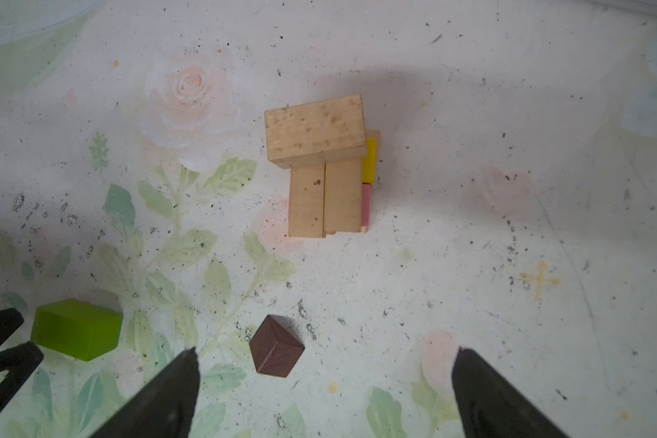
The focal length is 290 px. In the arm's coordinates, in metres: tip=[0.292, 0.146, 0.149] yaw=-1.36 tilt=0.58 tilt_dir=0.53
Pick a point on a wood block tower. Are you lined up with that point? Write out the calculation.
Wood block tower: pixel (324, 170)
Spot straight below the gripper: (359, 282)
Offset right in the picture ~ -0.019 m
Offset up in the picture ~ 0.078 m
Picture right, in the arm's axes = (cos(yaw), sin(yaw)) = (cos(-1.36), sin(-1.36)) = (0.209, -0.978)
Picture up, in the arm's axes = (-sin(yaw), cos(yaw)) = (0.978, 0.209)
Move = offset right * picture right + offset up * picture up = -0.019 * (0.209, -0.978) + 0.078 * (0.978, 0.209) = (0.072, 0.035) m
Target = tip + move = (0.292, 0.146) + (0.072, 0.035) = (0.364, 0.181) m
Length of the move = sqrt(0.072**2 + 0.035**2) = 0.080 m
Lined up (within 0.02 m)? 0.080 >= 0.02, so no
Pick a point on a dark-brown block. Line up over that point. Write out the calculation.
Dark-brown block: pixel (276, 345)
Spot straight below the gripper: (359, 282)
Offset right in the picture ~ -0.061 m
Offset up in the picture ~ -0.042 m
Picture right, in the arm's axes = (cos(yaw), sin(yaw)) = (cos(-1.36), sin(-1.36)) = (0.209, -0.978)
Picture up, in the arm's axes = (-sin(yaw), cos(yaw)) = (0.978, 0.209)
Move = offset right * picture right + offset up * picture up = -0.061 * (0.209, -0.978) + (-0.042) * (0.978, 0.209) = (-0.054, 0.051) m
Target = tip + move = (0.292, 0.146) + (-0.054, 0.051) = (0.238, 0.197) m
Length of the move = sqrt((-0.054)**2 + 0.051**2) = 0.074 m
Lined up to begin with (within 0.02 m)? 0.074 >= 0.02, so no
